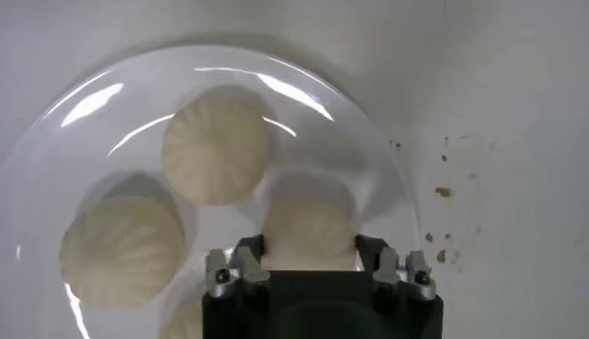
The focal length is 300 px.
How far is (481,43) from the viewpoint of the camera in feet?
0.881

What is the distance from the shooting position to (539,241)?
27.1 cm

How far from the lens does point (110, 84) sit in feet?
0.708

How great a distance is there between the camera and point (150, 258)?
0.203 meters

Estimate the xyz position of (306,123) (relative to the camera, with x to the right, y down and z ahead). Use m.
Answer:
(0.007, -0.037, 0.241)

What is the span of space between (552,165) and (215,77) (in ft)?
1.002

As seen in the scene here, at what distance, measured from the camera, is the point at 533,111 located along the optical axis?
0.892ft

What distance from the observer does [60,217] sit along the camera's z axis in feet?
0.730

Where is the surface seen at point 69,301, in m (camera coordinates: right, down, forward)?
(-0.174, 0.099, 0.227)

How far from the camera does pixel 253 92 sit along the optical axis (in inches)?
9.20

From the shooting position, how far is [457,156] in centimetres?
26.5

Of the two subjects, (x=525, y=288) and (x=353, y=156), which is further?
(x=525, y=288)

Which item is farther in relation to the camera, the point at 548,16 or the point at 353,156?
the point at 548,16

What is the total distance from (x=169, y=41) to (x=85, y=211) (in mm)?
145

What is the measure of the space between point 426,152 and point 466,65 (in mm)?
86

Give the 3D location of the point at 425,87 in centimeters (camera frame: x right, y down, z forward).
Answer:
(11.2, -7.3, 26.3)

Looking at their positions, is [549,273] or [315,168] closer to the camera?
[315,168]

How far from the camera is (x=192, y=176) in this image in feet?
0.704

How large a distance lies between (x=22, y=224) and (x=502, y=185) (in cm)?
38.6

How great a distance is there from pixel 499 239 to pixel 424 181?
87mm
